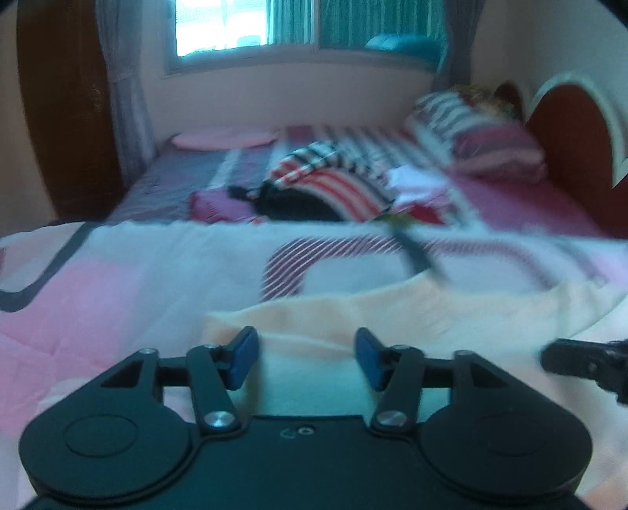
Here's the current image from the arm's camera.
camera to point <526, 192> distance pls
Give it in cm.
96.8 cm.
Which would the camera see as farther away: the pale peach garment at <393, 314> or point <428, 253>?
Point <428, 253>.
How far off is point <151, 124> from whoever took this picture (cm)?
139.8 cm.
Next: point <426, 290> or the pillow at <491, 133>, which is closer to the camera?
Point <426, 290>.
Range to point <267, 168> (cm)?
102.2 cm.
